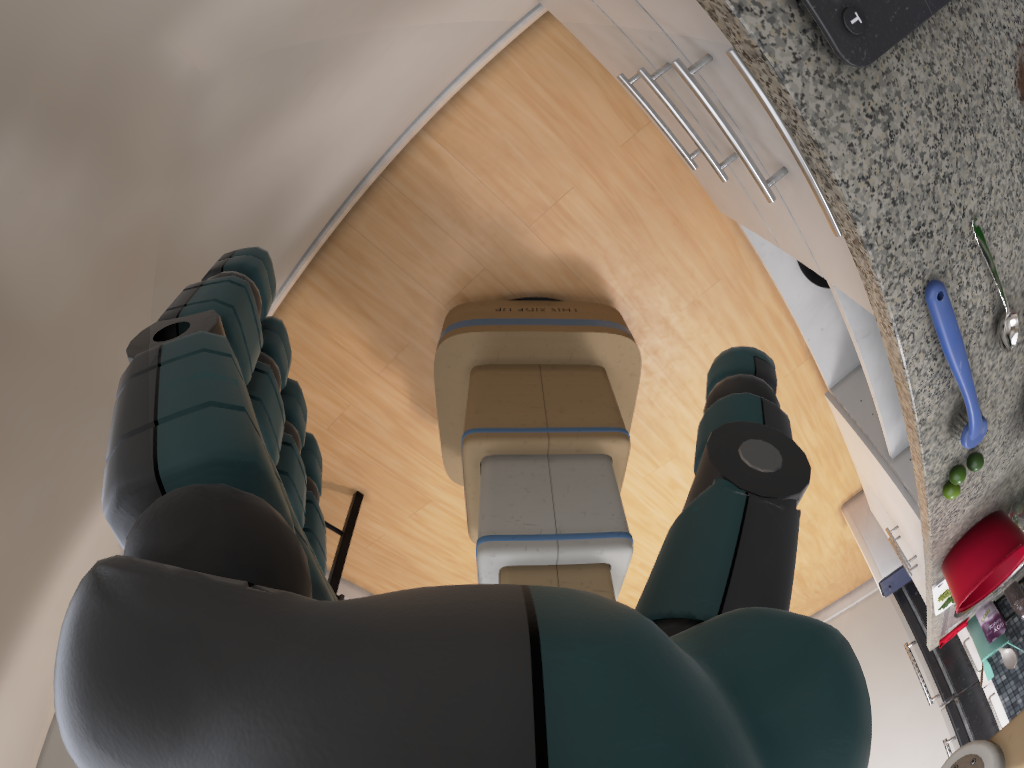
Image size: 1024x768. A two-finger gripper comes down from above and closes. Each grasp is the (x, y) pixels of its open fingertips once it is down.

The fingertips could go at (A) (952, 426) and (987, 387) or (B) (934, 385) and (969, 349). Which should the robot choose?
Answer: B

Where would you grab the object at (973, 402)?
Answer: [[937, 396], [972, 357]]

